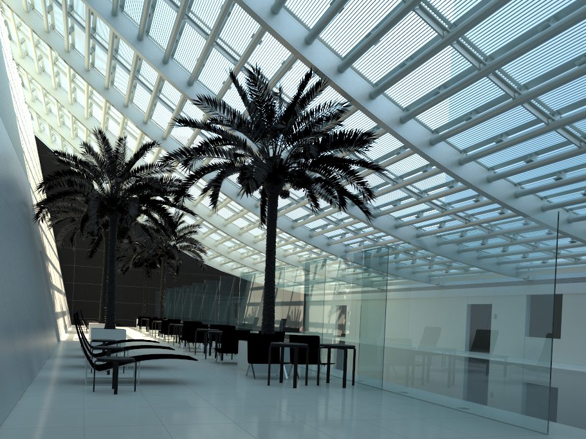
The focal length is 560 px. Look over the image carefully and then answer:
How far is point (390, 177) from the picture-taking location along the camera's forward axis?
17.5 m

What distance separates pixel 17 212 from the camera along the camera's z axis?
13.1 meters

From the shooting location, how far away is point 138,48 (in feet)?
60.5

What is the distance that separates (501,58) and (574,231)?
7.02 metres

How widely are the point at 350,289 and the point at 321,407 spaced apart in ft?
14.1

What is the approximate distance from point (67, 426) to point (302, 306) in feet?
29.1

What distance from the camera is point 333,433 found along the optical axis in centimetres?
583

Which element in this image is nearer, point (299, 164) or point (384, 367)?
point (384, 367)

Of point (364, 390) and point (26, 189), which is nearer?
point (364, 390)

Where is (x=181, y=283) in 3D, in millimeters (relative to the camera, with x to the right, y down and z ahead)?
(-8428, 4842, 42304)

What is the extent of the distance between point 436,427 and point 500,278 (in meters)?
2.22

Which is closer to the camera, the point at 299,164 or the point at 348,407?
the point at 348,407

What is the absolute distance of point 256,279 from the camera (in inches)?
709

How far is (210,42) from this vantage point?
16.0 m

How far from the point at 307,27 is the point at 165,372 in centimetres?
837

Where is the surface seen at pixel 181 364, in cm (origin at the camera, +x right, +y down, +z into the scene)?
(-267, 343, 1299)

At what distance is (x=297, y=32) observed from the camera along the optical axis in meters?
13.5

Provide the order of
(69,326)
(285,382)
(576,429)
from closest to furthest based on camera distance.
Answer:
(576,429), (285,382), (69,326)

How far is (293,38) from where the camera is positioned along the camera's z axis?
530 inches

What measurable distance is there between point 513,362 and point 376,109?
830cm

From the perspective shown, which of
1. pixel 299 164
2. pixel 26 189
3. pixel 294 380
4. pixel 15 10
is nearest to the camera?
pixel 294 380

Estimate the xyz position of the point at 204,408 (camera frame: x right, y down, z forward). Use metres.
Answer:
(-1.16, 2.46, 7.06)

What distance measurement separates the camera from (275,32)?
13.4 m
